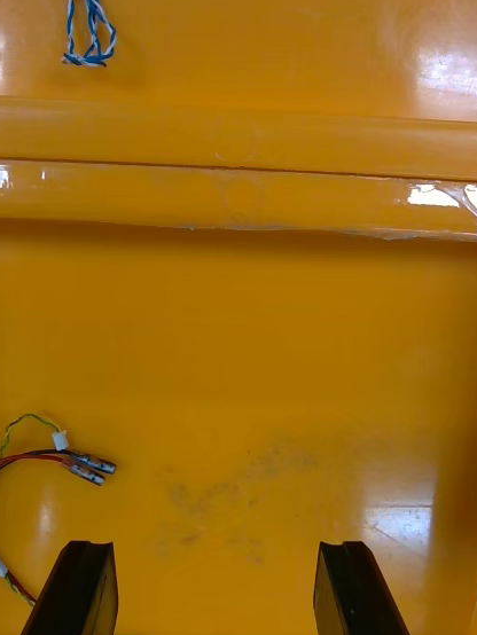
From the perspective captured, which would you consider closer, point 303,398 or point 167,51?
point 167,51

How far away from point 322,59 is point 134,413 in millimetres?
168

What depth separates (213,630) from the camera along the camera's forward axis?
0.797 ft

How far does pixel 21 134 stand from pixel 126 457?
5.90 inches

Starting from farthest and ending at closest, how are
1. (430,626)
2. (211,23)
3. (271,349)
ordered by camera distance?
1. (430,626)
2. (271,349)
3. (211,23)

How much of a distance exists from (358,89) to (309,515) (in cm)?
19.6

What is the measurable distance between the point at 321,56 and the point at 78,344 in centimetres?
15.4

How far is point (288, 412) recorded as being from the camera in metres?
0.21

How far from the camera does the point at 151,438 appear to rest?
21.2 cm

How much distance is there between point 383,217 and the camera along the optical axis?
0.13 m

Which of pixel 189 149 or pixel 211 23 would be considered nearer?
pixel 189 149

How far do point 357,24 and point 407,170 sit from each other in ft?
0.28

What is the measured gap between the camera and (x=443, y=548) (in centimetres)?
24.0

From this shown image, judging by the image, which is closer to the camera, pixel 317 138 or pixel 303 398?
pixel 317 138

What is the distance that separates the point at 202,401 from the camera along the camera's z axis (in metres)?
0.21

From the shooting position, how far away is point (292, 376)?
0.21 m

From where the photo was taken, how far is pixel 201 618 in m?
0.24

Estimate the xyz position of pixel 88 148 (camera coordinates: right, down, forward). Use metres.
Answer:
(-0.040, -0.045, 0.121)

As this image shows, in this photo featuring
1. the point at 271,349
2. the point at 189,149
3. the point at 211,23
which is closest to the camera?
the point at 189,149

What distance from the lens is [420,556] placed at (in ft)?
0.79

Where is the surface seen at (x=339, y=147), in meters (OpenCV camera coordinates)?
(0.027, -0.046, 0.125)

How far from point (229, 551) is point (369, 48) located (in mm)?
238

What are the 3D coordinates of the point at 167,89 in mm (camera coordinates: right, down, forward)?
(-27, -88, 177)
